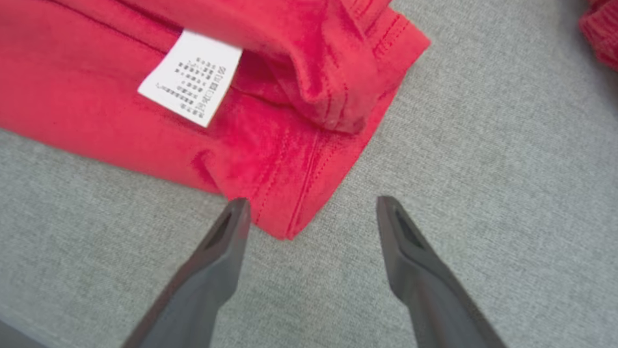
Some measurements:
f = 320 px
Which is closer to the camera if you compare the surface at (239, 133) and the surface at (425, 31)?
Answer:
The surface at (239, 133).
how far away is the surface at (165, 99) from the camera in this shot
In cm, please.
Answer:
Around 11 cm.
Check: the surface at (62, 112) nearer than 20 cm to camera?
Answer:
Yes.
